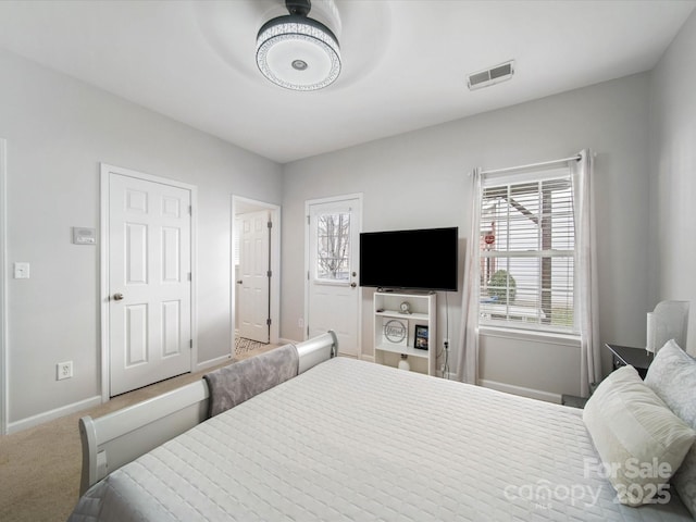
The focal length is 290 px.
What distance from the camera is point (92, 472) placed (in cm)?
101

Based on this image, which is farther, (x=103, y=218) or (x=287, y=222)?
(x=287, y=222)

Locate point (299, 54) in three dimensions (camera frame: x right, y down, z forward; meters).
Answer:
(-0.30, -1.28, 1.78)

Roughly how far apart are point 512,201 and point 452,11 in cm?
170

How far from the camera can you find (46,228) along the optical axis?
224 cm

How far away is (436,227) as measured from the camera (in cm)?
312

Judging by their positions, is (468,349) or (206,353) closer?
(468,349)

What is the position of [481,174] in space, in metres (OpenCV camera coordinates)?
(1.34, -0.87, 2.89)

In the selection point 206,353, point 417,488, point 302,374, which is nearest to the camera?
point 417,488

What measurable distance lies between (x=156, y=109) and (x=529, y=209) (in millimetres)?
3761

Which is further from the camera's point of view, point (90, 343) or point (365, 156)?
point (365, 156)

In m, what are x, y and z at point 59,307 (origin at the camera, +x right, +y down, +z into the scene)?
(-2.32, 0.37, 2.31)

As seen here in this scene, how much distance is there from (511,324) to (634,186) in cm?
149

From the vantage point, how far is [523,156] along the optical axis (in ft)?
8.91

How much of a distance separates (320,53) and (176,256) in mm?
2479

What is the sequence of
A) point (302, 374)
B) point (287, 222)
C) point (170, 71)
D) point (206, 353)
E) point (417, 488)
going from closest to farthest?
point (417, 488)
point (302, 374)
point (170, 71)
point (206, 353)
point (287, 222)

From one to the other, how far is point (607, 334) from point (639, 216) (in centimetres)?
98

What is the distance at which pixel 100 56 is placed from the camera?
211 cm

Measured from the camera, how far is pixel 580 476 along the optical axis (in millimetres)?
989

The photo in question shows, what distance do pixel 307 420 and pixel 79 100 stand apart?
3120 millimetres

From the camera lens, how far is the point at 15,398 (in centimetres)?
211

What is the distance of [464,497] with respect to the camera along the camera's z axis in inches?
35.6

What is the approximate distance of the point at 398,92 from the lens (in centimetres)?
256
